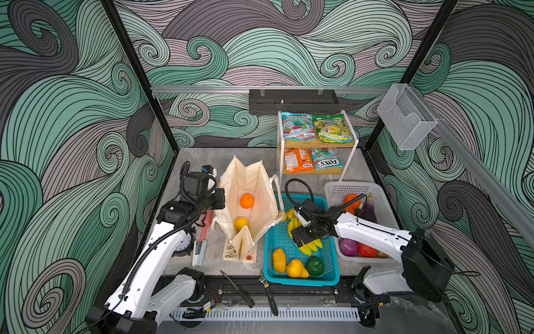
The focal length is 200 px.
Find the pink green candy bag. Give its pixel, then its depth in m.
(299, 127), 0.796 m
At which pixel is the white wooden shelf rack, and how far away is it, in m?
(307, 144), 0.789 m
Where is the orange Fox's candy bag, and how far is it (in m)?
(297, 159), 0.935 m
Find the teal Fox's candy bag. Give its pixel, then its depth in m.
(320, 155), 0.947 m
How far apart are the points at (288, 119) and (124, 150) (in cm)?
68.3
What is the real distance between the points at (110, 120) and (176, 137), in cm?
46.6
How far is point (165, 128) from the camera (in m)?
1.127
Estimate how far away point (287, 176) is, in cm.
110.0
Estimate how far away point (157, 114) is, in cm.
105.7
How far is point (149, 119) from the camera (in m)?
1.004
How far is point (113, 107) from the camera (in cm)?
76.4
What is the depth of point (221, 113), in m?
1.099
